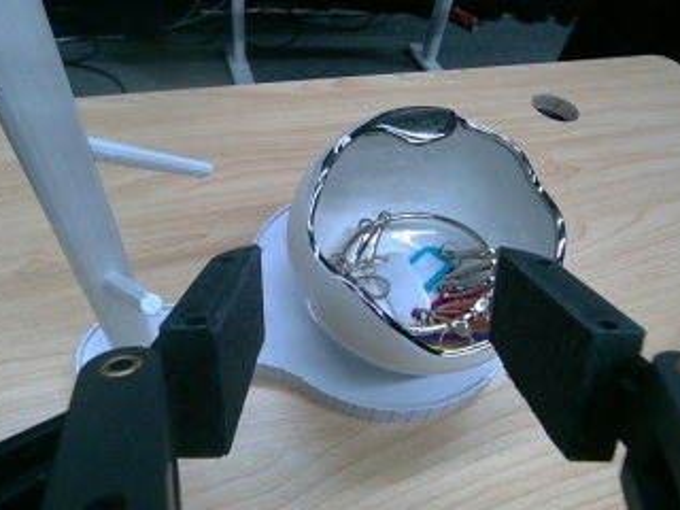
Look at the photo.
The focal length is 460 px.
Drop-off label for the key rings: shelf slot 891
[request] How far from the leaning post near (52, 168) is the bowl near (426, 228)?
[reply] 0.205 metres
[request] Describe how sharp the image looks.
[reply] Slightly soft and grainy.
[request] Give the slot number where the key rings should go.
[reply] Slot 891
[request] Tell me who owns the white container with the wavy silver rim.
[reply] The photo can't show who owns it.
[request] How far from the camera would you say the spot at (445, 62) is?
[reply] 1.909 metres
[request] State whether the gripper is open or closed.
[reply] It is open.
